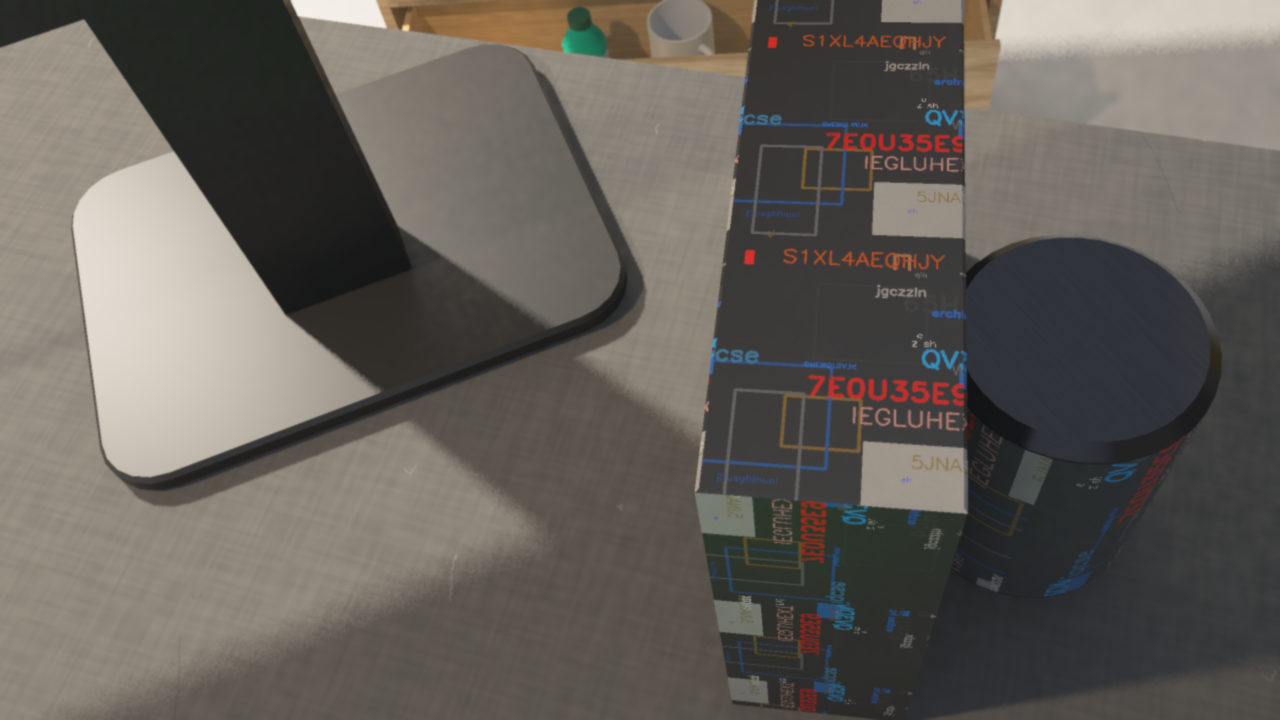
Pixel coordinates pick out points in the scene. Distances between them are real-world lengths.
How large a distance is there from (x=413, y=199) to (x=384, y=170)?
0.023m

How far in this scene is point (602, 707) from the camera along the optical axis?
0.391 m

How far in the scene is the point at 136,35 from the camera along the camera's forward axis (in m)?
0.354

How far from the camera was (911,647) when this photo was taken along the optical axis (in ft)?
1.019

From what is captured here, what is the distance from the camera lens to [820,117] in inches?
11.50

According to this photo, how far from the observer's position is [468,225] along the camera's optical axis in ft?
1.614

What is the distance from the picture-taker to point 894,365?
25.3 centimetres

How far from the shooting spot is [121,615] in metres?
0.428

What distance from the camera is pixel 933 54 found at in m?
0.299

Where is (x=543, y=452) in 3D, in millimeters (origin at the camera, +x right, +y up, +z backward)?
(-37, -35, -443)

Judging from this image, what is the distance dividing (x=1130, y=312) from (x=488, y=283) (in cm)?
25.1

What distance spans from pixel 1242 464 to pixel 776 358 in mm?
239

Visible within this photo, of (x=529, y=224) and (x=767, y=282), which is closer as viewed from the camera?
(x=767, y=282)

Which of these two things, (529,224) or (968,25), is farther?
(968,25)

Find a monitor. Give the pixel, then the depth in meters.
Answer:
(314, 233), 0.447 meters

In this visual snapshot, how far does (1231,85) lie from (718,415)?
5.667ft

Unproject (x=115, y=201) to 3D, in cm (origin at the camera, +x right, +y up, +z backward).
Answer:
(-23.5, 7.1, -52.3)

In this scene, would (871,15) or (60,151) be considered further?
(60,151)
